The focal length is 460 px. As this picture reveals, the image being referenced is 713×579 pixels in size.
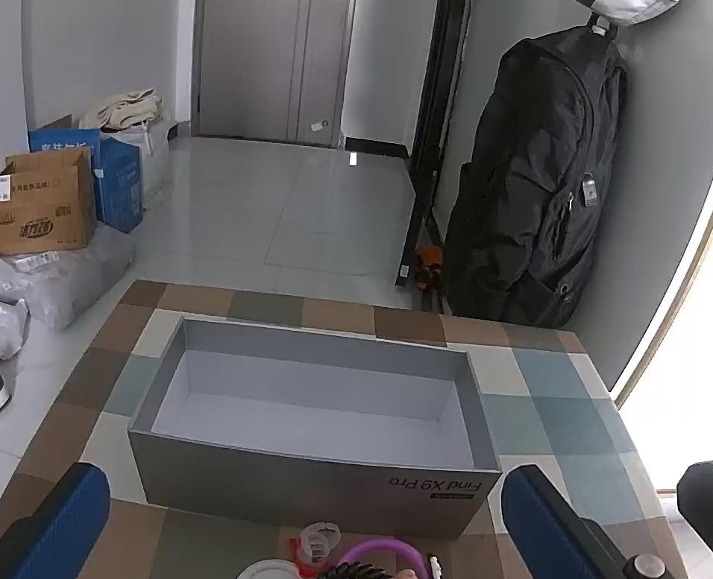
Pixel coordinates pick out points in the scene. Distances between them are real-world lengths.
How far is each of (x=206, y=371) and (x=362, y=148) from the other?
235.4cm

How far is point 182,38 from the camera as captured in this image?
206.1 centimetres

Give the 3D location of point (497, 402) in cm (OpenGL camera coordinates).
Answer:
(10.8, -8.3, -33.1)

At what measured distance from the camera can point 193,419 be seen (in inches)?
10.49

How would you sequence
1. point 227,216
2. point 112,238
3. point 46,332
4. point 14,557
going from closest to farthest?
point 14,557 < point 46,332 < point 112,238 < point 227,216

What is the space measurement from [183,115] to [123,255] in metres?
1.544

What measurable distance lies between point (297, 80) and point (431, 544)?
2.429 metres

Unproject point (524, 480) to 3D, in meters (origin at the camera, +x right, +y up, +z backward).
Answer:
(0.040, -0.042, -0.095)

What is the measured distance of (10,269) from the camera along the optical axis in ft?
2.797

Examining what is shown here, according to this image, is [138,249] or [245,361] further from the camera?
[138,249]

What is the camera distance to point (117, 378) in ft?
0.929

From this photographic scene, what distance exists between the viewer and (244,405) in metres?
0.286

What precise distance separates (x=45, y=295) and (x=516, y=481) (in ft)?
3.448

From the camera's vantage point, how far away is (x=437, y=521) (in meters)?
0.216

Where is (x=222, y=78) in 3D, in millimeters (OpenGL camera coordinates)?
(-691, 1171, -2250)

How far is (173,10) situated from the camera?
189.7cm

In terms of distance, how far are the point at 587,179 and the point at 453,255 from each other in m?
0.245

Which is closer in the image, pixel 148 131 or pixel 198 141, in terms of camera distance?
pixel 148 131

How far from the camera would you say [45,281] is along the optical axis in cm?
86.2

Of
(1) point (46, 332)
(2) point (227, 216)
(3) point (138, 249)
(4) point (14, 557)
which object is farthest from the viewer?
(2) point (227, 216)

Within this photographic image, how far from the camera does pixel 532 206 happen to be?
527mm

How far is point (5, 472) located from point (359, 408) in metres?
0.690

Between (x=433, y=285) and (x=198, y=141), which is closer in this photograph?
(x=433, y=285)
